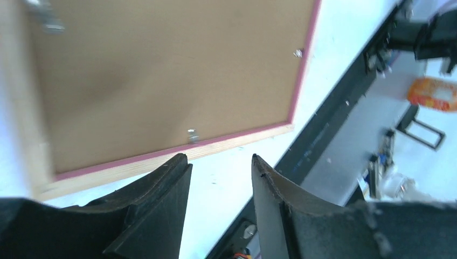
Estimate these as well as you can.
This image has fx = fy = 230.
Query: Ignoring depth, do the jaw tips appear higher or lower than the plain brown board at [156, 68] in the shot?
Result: lower
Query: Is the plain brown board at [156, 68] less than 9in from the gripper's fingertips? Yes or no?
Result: yes
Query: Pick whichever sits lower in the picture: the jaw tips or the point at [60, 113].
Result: the jaw tips
